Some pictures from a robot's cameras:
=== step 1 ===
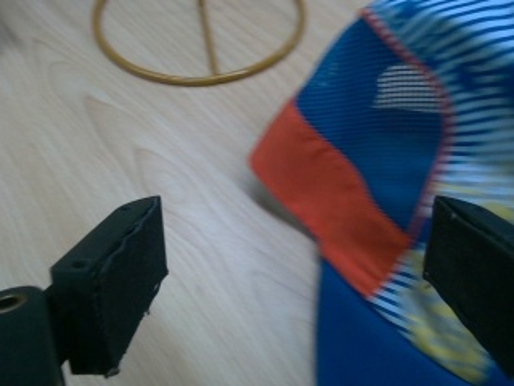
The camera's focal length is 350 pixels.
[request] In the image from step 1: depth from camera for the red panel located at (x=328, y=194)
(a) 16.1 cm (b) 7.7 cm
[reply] a
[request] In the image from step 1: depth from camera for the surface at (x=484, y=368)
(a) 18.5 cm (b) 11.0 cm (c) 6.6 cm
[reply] b
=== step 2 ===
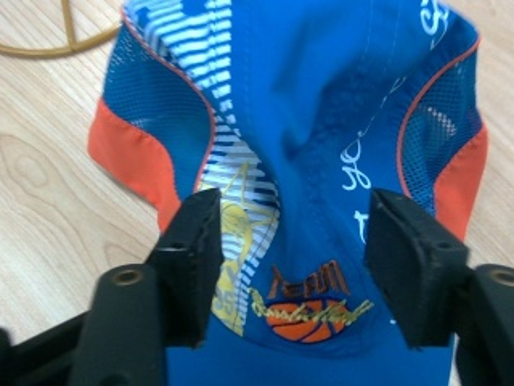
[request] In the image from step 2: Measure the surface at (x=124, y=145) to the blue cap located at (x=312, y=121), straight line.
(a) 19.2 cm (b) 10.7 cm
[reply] b
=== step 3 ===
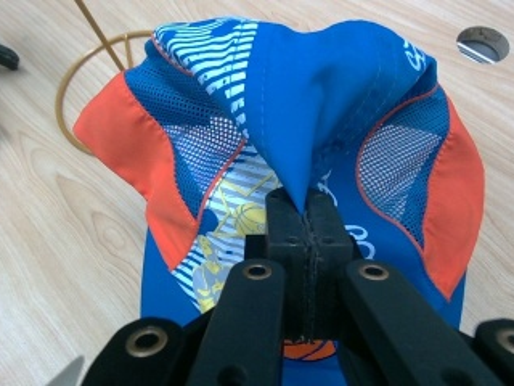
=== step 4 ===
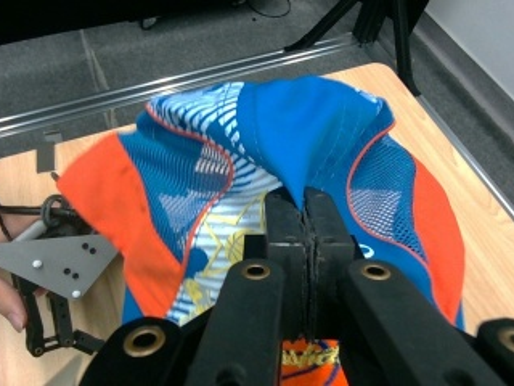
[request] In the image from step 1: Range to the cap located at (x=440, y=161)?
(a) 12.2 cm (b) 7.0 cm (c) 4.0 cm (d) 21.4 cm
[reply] a
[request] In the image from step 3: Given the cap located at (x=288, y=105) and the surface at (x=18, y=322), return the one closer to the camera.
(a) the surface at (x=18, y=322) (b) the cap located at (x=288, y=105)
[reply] b
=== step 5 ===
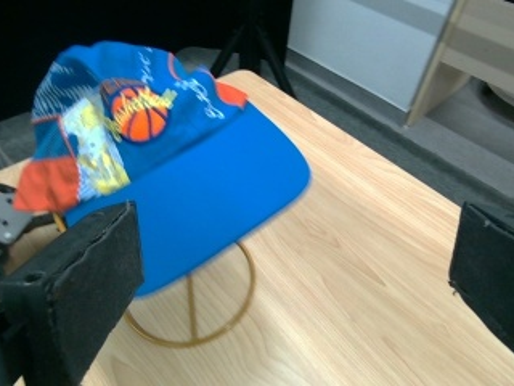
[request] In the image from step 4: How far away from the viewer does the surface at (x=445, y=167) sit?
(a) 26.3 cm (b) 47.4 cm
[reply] b
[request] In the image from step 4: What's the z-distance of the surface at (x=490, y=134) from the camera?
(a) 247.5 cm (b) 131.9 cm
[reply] b
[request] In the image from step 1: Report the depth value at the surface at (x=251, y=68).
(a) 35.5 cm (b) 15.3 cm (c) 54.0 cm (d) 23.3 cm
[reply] d
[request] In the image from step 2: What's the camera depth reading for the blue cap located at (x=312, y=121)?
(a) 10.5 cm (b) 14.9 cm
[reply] a
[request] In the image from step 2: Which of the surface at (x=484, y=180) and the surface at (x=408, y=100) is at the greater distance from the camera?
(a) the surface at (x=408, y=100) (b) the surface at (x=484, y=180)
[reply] b
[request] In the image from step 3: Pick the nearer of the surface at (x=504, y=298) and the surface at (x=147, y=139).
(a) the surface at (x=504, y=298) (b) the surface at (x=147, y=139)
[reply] b
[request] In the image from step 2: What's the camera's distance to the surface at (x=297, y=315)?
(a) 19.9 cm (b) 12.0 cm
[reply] b
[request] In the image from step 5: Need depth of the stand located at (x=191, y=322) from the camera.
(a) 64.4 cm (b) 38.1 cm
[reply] b
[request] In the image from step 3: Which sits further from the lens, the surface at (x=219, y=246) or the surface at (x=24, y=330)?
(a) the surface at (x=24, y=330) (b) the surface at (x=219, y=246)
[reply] a
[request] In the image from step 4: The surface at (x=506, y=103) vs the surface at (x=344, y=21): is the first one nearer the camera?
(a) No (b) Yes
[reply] b
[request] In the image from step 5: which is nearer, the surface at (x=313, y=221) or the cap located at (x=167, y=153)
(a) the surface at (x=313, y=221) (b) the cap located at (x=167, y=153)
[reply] b
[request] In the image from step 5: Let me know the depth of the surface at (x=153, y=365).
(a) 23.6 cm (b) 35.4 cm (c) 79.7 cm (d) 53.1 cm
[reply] b
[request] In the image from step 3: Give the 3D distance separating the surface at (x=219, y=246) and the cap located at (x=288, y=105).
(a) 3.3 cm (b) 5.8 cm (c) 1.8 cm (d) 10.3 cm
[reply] b
